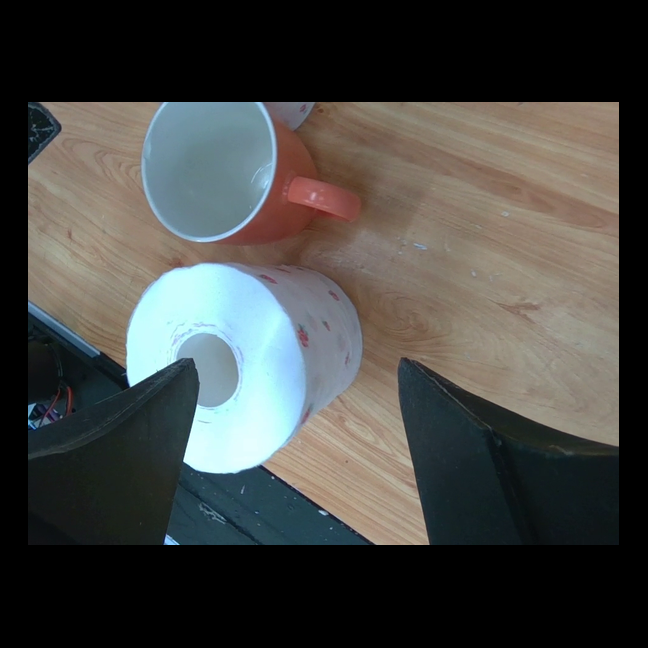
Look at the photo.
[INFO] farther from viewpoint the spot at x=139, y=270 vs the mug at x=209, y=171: The spot at x=139, y=270
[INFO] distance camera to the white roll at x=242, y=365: 19 cm
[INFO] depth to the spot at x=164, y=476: 11 cm
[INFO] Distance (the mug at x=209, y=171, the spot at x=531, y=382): 24 cm
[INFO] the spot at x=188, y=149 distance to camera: 23 cm
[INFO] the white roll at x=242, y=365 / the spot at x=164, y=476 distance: 8 cm
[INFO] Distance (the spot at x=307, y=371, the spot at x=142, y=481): 10 cm
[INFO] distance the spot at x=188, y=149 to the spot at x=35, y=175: 26 cm
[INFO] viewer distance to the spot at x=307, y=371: 19 cm
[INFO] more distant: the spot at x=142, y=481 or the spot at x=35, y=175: The spot at x=35, y=175
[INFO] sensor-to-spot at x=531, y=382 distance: 26 cm
